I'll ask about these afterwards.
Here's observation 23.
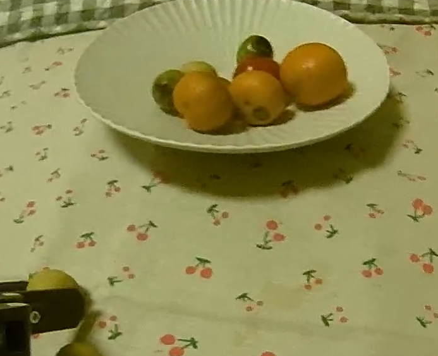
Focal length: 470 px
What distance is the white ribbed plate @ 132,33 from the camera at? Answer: 14.1 inches.
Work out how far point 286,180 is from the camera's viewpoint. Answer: 10.6 inches.
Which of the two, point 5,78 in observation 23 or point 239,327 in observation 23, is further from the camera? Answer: Point 5,78 in observation 23.
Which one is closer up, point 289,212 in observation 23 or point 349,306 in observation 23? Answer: Point 349,306 in observation 23.
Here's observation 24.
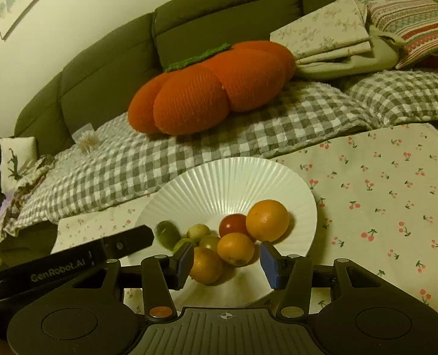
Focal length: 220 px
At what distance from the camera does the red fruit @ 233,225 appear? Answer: 8.7 inches.
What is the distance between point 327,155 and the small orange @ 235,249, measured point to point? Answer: 7.6 inches.
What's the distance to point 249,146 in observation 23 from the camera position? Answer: 9.3 inches.
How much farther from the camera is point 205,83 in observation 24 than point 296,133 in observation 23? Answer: 2.6 inches.
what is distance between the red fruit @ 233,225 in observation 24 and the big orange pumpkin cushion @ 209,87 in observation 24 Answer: 8.5 inches.
